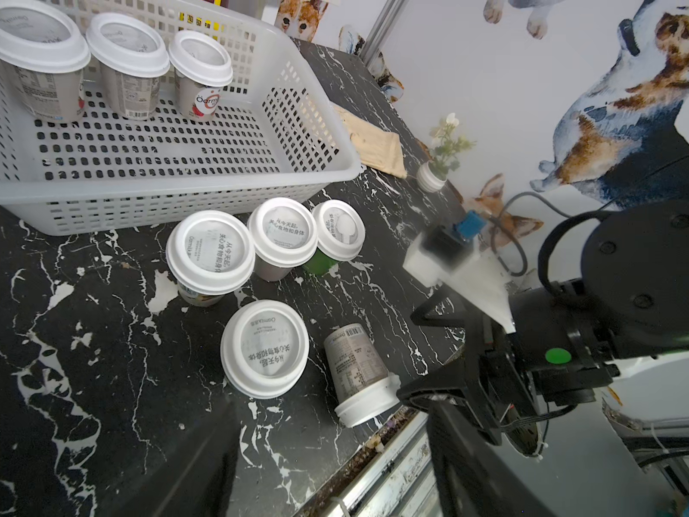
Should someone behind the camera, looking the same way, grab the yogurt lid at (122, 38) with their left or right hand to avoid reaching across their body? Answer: left
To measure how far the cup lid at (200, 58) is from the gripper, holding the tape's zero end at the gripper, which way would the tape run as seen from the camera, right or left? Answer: left
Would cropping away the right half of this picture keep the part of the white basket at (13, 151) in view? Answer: yes
